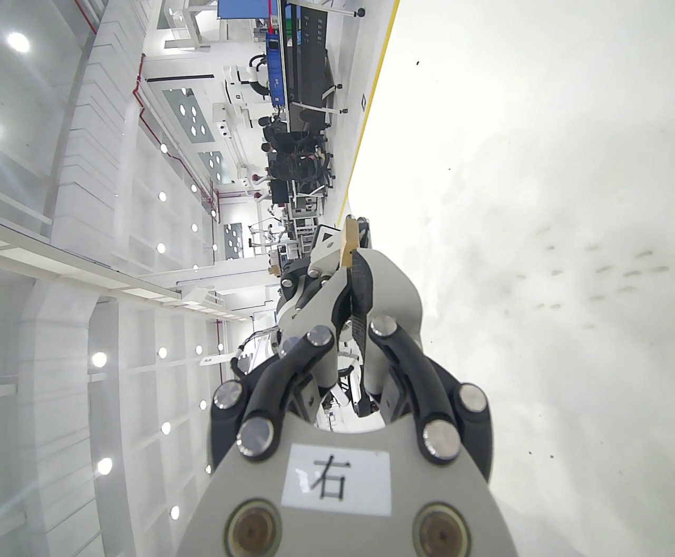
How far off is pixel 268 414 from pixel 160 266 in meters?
5.21

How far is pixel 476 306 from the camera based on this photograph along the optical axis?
0.25 metres

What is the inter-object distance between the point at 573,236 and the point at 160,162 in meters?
5.95

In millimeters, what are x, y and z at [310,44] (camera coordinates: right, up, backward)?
(-260, 2119, -2345)

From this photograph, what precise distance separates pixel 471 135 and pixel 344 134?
340.0 centimetres

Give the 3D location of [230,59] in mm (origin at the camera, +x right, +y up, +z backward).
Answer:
(-1829, 3489, -4104)

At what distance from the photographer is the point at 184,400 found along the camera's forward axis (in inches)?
178.06

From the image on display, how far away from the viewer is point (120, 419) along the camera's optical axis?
9.833 feet

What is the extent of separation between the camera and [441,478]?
2.02 inches

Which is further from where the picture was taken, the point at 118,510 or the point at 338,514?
the point at 118,510

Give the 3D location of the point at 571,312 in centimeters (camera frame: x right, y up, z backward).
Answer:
(15.4, -3.1, -16.0)

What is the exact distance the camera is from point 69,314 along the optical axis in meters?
2.58

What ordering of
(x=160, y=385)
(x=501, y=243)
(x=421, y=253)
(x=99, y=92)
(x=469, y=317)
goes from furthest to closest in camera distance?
(x=160, y=385), (x=99, y=92), (x=421, y=253), (x=469, y=317), (x=501, y=243)

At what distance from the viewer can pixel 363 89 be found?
2377 millimetres

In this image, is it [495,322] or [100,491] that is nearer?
[495,322]

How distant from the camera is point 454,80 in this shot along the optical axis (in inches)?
9.17

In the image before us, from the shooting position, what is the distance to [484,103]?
204 mm

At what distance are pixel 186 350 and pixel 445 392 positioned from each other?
19.270 feet

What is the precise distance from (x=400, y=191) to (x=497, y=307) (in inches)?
8.71

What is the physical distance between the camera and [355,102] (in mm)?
2641

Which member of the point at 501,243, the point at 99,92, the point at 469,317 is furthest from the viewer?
the point at 99,92

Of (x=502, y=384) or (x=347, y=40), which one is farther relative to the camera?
(x=347, y=40)

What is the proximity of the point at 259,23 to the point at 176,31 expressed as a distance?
1.63 m
